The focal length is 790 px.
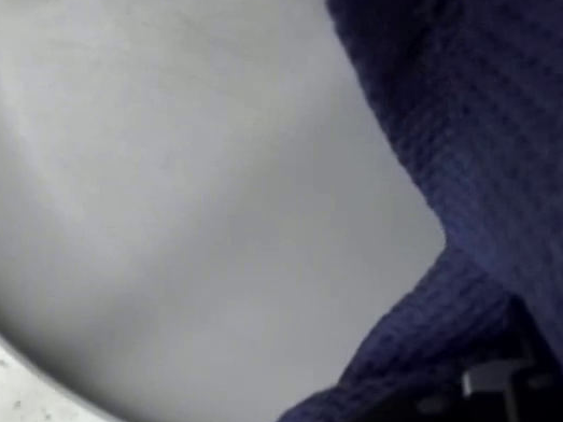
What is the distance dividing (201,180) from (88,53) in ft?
0.15

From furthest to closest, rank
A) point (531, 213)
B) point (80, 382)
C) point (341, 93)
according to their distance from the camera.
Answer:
point (80, 382) > point (341, 93) > point (531, 213)

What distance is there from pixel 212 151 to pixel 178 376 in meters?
0.07

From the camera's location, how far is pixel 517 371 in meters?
0.12

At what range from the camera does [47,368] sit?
0.808ft

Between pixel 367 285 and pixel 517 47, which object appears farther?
pixel 367 285

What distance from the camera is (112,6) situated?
230mm

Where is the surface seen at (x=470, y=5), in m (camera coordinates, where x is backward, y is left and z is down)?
(-0.150, -0.036, -0.039)

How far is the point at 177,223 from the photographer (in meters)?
0.24

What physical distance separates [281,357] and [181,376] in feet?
0.10

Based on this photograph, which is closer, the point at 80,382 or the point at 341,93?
the point at 341,93

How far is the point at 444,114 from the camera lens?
15.4cm

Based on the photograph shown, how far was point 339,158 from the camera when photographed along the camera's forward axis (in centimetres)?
23.0

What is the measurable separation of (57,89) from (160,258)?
55 mm

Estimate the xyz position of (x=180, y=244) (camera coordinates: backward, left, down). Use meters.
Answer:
(-0.243, 0.029, 0.010)

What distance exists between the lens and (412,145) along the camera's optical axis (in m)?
0.16

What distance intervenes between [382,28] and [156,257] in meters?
0.12

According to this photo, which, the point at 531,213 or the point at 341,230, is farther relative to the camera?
the point at 341,230

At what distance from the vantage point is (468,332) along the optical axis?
0.466ft

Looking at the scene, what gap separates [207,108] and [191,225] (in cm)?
3.5

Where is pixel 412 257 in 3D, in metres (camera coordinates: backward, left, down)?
(-0.234, -0.040, 0.014)

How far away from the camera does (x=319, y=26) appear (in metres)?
0.22

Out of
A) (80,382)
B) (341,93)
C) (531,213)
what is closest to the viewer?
(531,213)
